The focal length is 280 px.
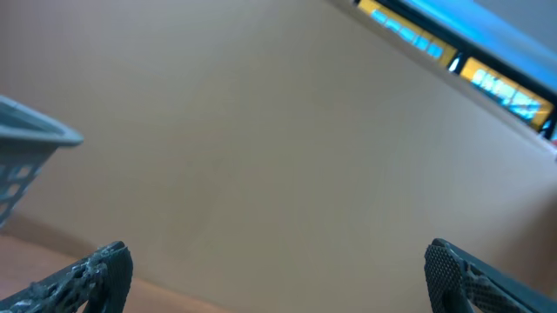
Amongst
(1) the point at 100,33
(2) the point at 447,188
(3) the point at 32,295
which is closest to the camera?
(3) the point at 32,295

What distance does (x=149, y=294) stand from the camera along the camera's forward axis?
0.597 metres

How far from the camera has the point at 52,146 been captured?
0.849 ft

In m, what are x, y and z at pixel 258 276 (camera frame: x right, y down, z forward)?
(-0.050, 0.279, 0.662)

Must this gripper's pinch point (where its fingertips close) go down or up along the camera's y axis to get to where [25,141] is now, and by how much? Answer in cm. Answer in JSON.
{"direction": "up", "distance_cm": 4.6}

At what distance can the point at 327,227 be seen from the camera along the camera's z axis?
2.248ft

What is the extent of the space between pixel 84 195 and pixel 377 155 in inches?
25.88

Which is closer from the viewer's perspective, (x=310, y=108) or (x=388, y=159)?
(x=310, y=108)

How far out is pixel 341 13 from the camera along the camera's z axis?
649mm

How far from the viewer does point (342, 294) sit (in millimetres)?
707

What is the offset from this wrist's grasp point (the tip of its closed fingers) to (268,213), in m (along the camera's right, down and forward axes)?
(-0.024, 0.096, 0.560)

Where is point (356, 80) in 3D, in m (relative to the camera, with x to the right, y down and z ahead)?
(0.183, -0.183, 0.670)

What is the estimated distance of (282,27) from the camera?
628 mm

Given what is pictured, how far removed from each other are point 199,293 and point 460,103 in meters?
0.797

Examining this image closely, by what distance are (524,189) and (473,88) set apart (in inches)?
13.36

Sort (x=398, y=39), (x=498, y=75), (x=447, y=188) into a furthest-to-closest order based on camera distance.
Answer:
(x=498, y=75) > (x=447, y=188) > (x=398, y=39)

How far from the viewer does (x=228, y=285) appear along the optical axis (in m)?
0.649

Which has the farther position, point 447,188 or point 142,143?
point 447,188

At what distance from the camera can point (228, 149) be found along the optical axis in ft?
2.057

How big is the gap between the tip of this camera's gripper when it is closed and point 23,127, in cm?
35.1

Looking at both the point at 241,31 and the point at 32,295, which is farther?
the point at 241,31

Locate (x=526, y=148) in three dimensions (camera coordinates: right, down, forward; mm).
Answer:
(692, -25, 780)

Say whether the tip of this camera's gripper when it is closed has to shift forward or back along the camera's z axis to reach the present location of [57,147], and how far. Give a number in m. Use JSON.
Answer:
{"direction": "forward", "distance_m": 0.169}

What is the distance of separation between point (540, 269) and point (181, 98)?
1.105m

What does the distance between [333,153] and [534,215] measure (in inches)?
25.58

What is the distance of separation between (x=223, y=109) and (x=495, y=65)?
206.9 cm

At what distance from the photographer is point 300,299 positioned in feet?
2.254
